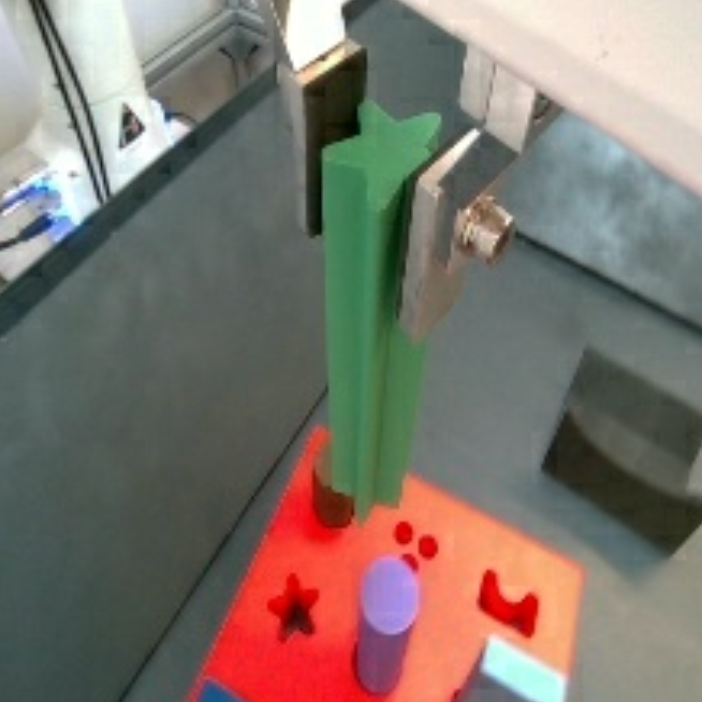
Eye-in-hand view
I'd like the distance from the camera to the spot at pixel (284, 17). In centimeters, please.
The spot at pixel (284, 17) sits about 11.9 centimeters away.
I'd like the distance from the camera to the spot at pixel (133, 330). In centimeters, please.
The spot at pixel (133, 330) sits about 40.1 centimeters away.
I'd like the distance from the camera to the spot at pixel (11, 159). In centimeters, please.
The spot at pixel (11, 159) sits about 70.5 centimeters away.
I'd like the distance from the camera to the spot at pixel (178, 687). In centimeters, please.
The spot at pixel (178, 687) sits about 38.5 centimeters away.
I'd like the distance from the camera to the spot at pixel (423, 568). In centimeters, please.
The spot at pixel (423, 568) sits about 38.5 centimeters away.
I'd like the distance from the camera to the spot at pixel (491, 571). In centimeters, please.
The spot at pixel (491, 571) sits about 38.6 centimeters away.
